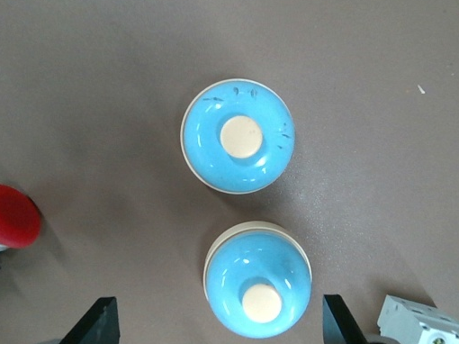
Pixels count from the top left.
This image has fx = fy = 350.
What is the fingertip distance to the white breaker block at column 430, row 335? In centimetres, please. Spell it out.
eleven centimetres
